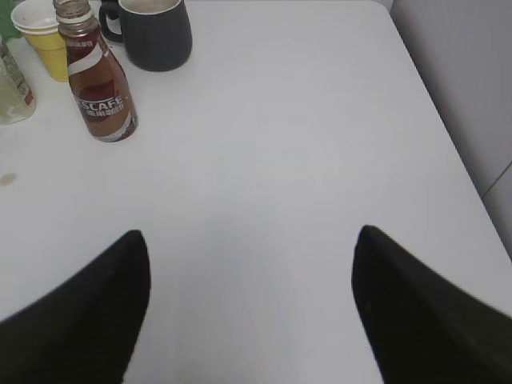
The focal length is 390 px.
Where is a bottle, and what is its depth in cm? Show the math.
Pixel: (98, 83)
Opposite edges: (69, 76), (117, 60)
Span in pixels = √((117 - 69)² + (76 - 60)²) = 51 px
Actual span ≈ 4.7 cm
Distance = focal length × actual span / span in pixels = 390 × 4.7 / 51 = 35.9 cm
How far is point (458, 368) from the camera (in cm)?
6.6
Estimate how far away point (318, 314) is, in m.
0.34
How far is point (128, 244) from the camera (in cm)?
10.5
